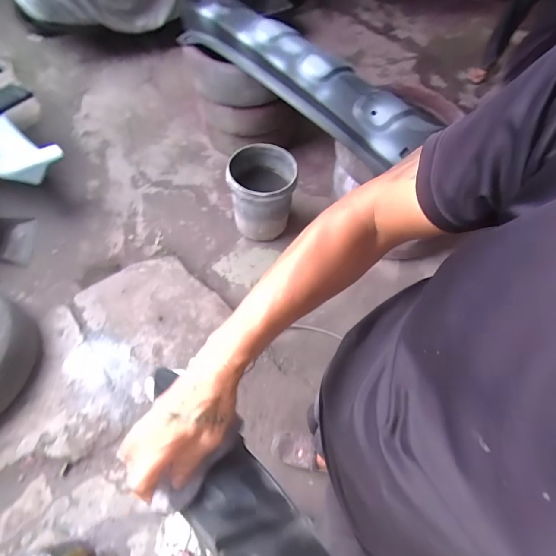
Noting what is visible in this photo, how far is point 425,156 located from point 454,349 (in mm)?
170

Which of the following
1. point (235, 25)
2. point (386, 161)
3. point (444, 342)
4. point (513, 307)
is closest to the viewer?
point (513, 307)

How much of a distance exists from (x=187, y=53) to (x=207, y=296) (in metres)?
1.15

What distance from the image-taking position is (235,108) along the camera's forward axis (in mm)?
1648

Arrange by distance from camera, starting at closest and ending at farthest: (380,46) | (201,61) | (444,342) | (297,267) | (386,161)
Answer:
(444,342)
(297,267)
(386,161)
(201,61)
(380,46)

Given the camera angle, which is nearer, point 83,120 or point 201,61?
point 201,61

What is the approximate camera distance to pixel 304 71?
1241 millimetres

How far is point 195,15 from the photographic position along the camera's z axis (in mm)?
1475

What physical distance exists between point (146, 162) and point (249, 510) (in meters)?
1.97

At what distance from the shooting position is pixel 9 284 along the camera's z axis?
149.5cm

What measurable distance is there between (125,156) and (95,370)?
1201 millimetres

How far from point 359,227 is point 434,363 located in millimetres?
157

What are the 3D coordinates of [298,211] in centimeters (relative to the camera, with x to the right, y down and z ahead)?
(10.4, -33.0, 170.7)

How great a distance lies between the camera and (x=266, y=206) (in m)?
1.44

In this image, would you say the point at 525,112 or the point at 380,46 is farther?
the point at 380,46

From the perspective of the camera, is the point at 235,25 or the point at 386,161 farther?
the point at 235,25

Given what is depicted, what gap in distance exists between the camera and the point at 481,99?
2.23 m

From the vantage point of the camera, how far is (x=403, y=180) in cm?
31.6

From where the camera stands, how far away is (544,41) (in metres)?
1.86

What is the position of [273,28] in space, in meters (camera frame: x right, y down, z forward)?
(-0.017, -0.920, 1.267)

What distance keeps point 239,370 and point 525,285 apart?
0.832 feet

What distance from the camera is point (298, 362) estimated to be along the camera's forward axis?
1400mm

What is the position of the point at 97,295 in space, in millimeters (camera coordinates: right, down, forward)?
(-776, 73, 1477)
